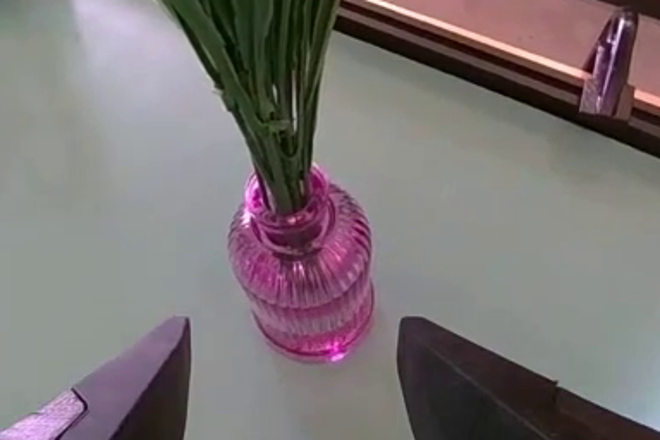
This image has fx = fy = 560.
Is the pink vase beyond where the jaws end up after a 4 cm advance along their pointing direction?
Yes.

